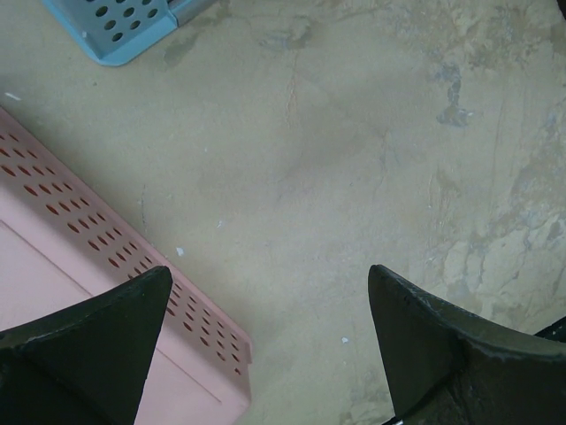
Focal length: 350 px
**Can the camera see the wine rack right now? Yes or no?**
No

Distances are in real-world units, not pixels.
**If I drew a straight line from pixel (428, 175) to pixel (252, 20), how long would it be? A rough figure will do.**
Best guess: 0.20 m.

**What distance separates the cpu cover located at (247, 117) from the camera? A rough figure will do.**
I don't see the cpu cover anywhere in the frame.

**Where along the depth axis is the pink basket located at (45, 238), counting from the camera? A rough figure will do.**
Maybe 0.17 m.

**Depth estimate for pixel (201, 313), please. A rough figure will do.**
Maybe 0.25 m.

